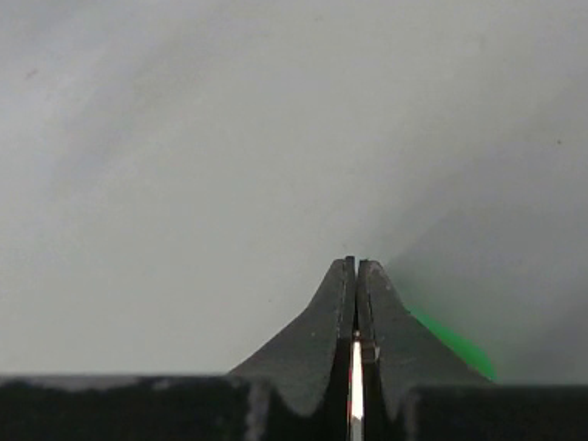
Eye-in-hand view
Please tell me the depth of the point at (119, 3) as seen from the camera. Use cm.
23.5 centimetres

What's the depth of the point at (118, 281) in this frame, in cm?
19.6 centimetres

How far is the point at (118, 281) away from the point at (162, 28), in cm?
9.4 centimetres

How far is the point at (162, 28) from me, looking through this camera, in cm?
22.4 centimetres

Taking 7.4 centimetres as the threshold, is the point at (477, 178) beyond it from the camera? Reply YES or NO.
YES

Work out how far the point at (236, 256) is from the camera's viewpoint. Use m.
0.185 metres

